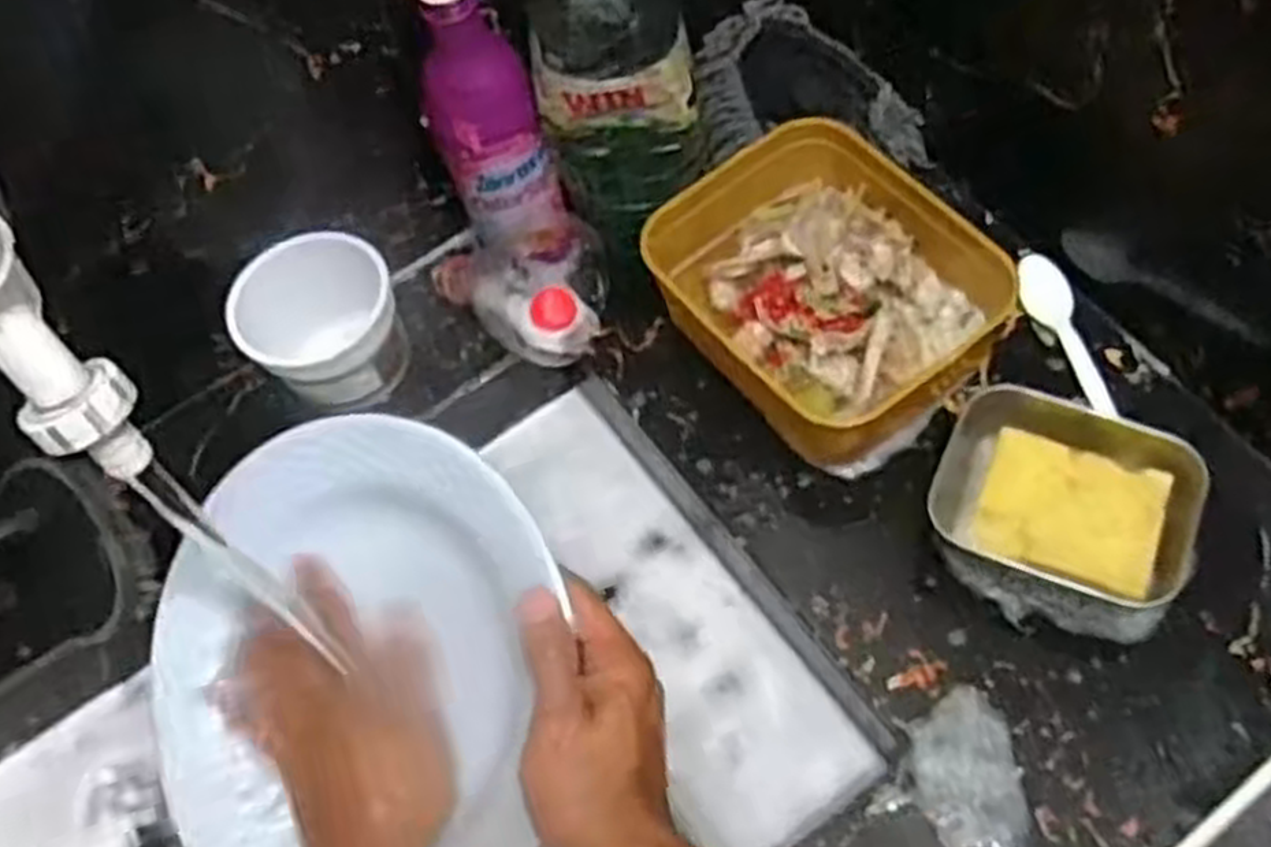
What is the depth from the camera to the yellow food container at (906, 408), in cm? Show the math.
Opposite edges: (717, 166), (943, 404)
Physical span parallel to the image plane ≈ 20.2 cm
Span in pixels = √((943 − 717)² + (404 − 166)²) = 328 px
Focal length ≈ 1090 px
Depth = focal length × physical span / span in pixels = 1090 × 20.2 / 328 = 67.1 cm
